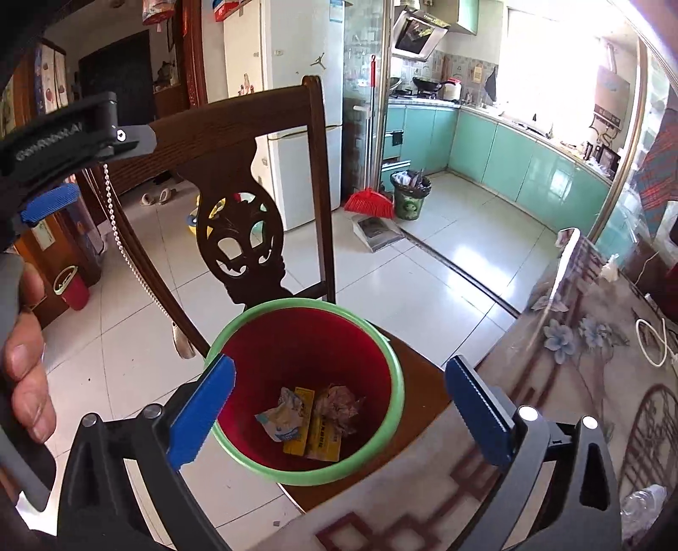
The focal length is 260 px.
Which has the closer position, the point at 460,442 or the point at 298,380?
the point at 460,442

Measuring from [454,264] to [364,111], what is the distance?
1.01 m

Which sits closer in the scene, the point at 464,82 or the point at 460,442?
the point at 460,442

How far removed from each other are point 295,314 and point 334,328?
60 millimetres

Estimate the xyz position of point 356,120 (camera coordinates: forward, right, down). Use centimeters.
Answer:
(131.2, 9.6, -97.5)

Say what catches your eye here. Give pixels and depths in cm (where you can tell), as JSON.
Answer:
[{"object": "broom", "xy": [369, 199], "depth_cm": 146.6}, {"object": "yellow packet", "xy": [316, 439], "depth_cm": 40.2}, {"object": "floral plastic cover", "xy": [572, 339]}, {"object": "dark wooden chair", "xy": [237, 127], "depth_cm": 33.4}, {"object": "small red bin", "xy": [72, 286]}, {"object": "white cable", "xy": [647, 350]}]

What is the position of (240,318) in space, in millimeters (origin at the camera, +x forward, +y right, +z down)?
(334, -134, 44)

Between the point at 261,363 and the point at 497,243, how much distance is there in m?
1.79

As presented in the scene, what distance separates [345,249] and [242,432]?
4.150ft

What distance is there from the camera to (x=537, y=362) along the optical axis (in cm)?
21.2

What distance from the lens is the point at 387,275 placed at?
4.455 ft

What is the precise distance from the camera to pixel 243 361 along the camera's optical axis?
0.36 metres

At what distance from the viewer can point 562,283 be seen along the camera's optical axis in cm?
29.4

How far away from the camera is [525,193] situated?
188.2cm

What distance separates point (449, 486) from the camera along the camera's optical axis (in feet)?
0.47

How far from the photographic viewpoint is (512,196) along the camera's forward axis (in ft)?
6.58

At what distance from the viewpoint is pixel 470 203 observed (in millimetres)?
1968

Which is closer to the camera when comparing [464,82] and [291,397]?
[291,397]
